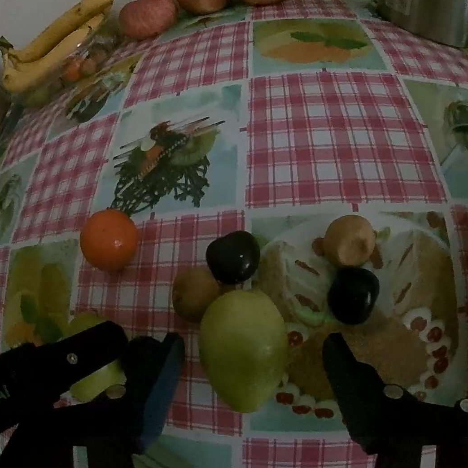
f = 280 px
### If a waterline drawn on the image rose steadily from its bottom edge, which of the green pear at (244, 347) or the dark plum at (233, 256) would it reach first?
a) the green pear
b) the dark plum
a) the green pear

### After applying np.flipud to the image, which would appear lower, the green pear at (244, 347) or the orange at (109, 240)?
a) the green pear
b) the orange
b) the orange

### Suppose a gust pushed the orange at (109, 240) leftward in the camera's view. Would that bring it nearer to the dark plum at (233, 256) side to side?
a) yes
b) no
b) no

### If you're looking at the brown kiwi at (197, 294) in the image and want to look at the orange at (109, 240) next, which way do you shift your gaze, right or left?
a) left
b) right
a) left

